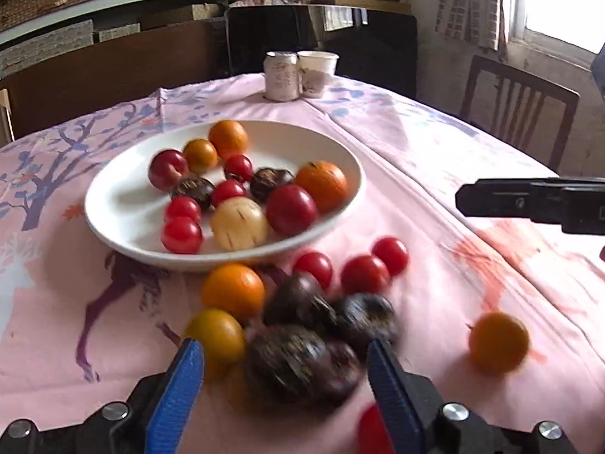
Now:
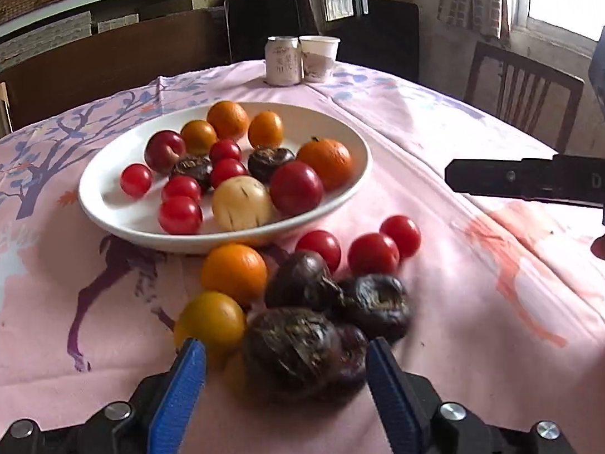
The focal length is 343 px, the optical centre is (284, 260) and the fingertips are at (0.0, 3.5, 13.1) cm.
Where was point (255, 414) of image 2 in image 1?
[252, 422]
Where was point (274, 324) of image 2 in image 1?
[270, 341]
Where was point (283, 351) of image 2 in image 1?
[278, 366]
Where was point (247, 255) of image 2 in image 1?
[246, 274]
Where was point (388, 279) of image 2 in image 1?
[377, 298]
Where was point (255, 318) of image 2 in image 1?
[253, 335]
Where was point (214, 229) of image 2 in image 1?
[213, 248]
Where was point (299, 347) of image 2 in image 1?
[293, 363]
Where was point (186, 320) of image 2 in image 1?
[189, 333]
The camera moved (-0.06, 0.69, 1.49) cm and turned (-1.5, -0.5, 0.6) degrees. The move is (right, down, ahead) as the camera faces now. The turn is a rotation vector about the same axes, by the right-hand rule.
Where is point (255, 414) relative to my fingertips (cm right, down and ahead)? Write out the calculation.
Same point in image 1: (252, 422)
Lens distortion: too large to triangulate
Depth by eye ≈ 15.0 cm
Right of the camera ≈ -1.4 cm
Down from the camera ≈ 7.2 cm
Offset = (right, down, depth) - fingertips = (-1.4, 7.2, 15.0) - (0.0, 3.5, 13.1) = (-1.4, 3.7, 1.9) cm
Would the fingertips close on that exact spot? no
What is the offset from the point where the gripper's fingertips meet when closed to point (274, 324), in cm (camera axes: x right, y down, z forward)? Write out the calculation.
Same point in image 1: (270, 341)
Lens distortion: small
Corrected for the turn = (270, 341) rotated by (1.5, 0.5, -0.6) degrees = (274, 332)
Shift in y = 332 - 324 = 8 px, too small to triangulate
Depth by eye ≈ 13.6 cm
Right of the camera = (x - centre x) · depth / focal length = (274 - 284) · 13.6 / 343 = -0.4 cm
Down from the camera = (y - centre y) · depth / focal length = (324 - 260) · 13.6 / 343 = 2.5 cm
Offset = (right, down, depth) - fingertips = (-0.4, 2.5, 13.6) - (0.0, 3.5, 13.1) = (-0.4, -1.0, 0.5) cm
Would the fingertips close on that exact spot? maybe
